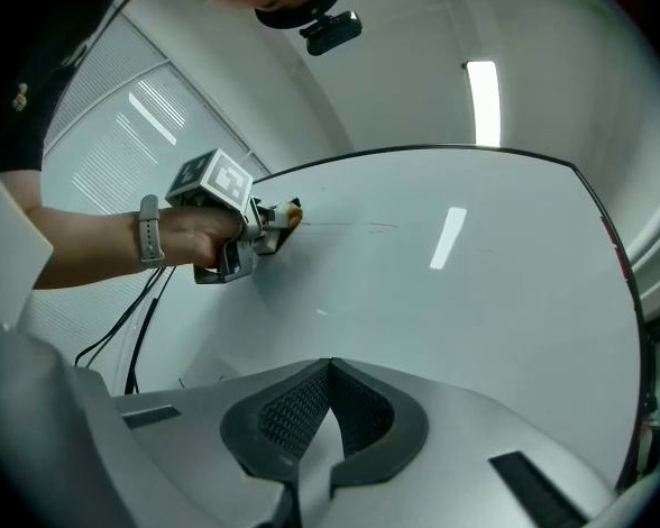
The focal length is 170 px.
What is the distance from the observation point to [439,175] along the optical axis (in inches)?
9.09

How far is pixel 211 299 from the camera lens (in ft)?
1.029

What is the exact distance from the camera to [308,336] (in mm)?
185

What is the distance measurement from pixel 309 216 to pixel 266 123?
4.938 feet

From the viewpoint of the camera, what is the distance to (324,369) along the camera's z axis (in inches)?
3.61

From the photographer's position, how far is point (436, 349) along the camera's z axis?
123 mm

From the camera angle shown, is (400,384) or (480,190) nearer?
(400,384)

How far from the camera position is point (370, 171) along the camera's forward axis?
308 millimetres

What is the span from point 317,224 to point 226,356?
26.1 centimetres

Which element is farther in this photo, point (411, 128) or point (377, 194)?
point (411, 128)

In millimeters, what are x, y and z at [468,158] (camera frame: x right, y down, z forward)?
(246, -193, 223)

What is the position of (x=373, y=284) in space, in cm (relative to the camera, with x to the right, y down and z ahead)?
(4.9, 2.3, 18.5)

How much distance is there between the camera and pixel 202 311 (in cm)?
30.8

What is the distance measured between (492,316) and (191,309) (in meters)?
0.533

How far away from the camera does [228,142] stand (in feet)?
3.322

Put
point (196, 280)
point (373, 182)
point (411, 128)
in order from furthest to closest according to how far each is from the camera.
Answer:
point (411, 128) → point (373, 182) → point (196, 280)

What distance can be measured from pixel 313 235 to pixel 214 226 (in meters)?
0.145

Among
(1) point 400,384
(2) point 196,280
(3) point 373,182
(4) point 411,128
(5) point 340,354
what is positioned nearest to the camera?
(1) point 400,384

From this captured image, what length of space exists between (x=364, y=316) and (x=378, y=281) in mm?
43

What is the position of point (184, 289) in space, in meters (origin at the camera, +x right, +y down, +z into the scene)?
(-0.426, 0.070, 0.408)

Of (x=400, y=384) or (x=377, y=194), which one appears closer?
(x=400, y=384)

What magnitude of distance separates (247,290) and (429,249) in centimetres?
28.3

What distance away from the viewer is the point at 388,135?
142.2 cm
